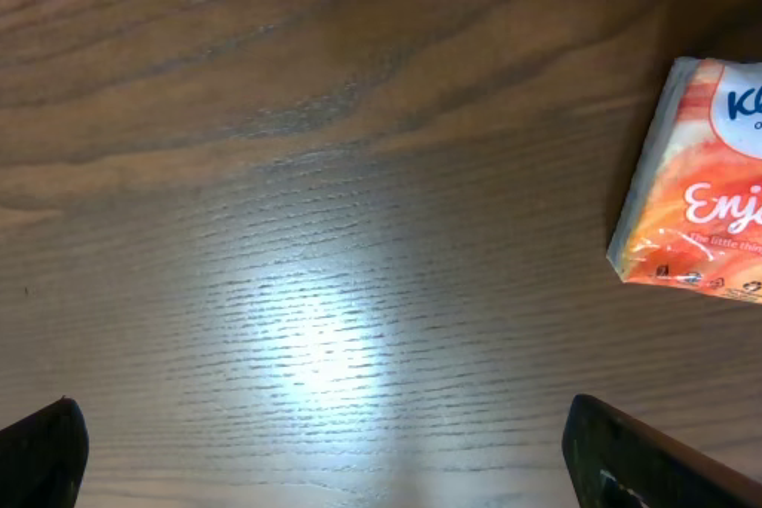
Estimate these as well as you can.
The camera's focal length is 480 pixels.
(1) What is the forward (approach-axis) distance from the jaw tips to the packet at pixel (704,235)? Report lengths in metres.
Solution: 0.065
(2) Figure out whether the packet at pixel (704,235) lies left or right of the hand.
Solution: right
